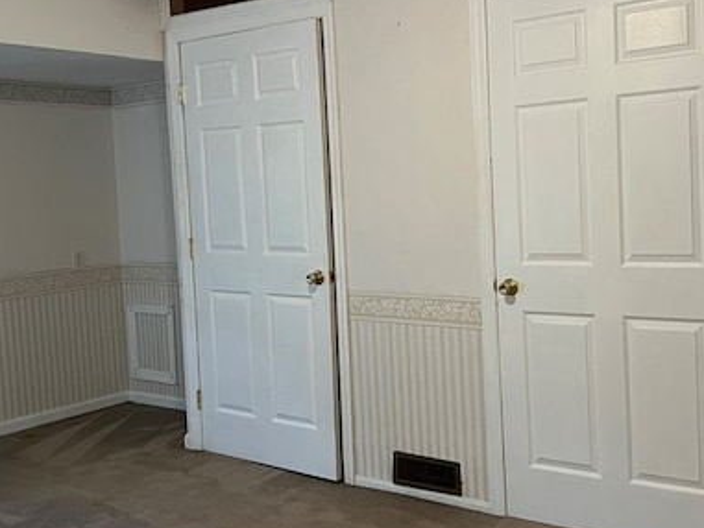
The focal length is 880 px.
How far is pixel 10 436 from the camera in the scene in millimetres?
4941

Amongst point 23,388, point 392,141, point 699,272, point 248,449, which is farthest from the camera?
point 23,388

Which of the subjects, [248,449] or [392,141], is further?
[248,449]

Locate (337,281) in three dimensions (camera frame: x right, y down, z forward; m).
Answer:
(-0.06, 0.07, 3.77)

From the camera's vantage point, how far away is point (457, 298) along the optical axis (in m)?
3.39

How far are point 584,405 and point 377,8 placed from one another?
1733 mm

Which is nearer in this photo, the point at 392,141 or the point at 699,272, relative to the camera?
the point at 699,272

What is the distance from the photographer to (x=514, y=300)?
3223 mm

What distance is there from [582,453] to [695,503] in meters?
0.42

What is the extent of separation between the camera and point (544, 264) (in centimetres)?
313

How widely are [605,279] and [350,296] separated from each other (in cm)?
116

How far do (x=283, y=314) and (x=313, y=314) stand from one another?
0.59ft

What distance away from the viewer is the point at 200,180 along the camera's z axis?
4.23 m

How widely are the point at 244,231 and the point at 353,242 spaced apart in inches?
25.1

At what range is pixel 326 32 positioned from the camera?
3.66 m

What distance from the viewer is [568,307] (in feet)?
10.1

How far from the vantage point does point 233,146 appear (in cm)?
406

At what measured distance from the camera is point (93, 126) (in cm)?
540

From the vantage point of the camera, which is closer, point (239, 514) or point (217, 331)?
point (239, 514)

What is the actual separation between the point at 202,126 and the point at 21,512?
1.86 metres

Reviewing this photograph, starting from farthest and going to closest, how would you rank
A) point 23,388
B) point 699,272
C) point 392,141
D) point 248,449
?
point 23,388
point 248,449
point 392,141
point 699,272

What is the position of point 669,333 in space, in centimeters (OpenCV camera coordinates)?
(107, 23, 289)

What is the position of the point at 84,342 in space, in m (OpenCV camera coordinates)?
(-1.60, 0.47, 5.39)
